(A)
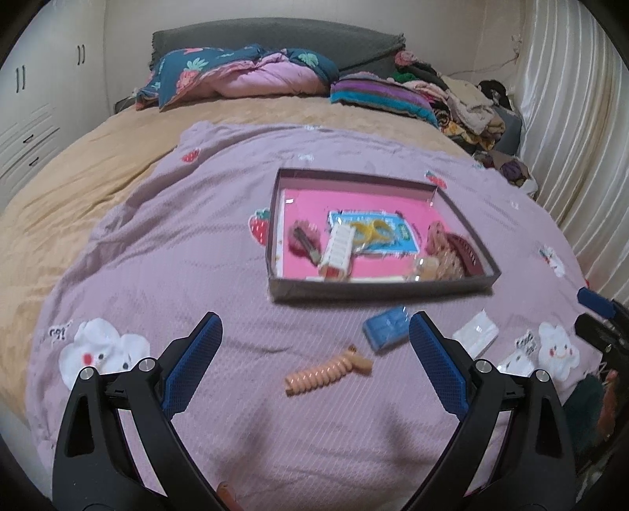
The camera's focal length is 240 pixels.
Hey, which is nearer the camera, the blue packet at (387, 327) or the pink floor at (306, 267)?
blue packet
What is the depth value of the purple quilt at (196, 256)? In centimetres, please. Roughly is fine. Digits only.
27
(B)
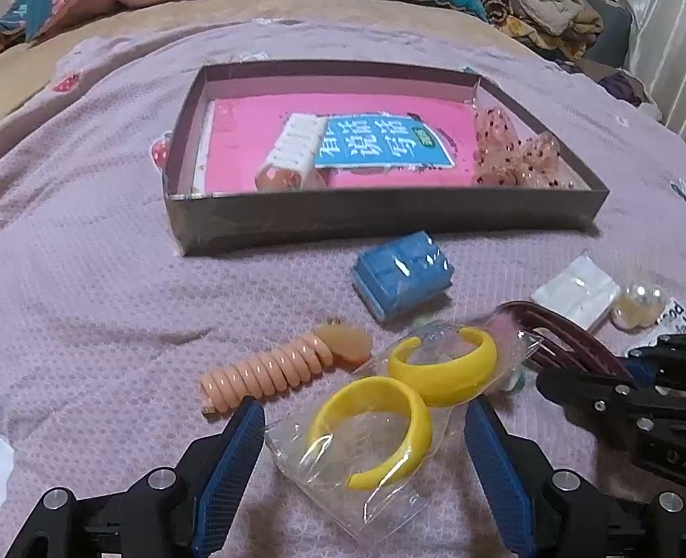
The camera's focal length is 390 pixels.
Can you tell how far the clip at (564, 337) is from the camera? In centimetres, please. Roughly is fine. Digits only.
16
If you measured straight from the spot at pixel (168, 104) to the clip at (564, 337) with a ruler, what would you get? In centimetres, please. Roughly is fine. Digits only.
37
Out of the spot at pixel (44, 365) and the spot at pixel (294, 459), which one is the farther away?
spot at pixel (44, 365)
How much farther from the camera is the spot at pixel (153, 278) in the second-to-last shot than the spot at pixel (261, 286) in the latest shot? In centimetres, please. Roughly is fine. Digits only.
5
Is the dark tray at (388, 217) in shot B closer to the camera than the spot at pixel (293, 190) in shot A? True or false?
True
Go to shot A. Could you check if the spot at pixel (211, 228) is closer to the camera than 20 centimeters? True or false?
False
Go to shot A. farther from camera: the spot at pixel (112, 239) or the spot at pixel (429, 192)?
spot at pixel (429, 192)
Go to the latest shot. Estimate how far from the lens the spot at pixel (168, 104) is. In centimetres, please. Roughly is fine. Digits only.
32
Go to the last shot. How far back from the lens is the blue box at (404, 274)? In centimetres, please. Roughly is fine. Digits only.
18
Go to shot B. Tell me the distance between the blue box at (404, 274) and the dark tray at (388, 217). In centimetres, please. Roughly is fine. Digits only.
4
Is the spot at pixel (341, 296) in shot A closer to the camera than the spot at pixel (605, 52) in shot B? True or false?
True
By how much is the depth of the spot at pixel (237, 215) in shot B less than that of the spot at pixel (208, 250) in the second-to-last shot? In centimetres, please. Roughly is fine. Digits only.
9
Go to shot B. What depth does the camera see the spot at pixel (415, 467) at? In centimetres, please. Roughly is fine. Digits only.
9
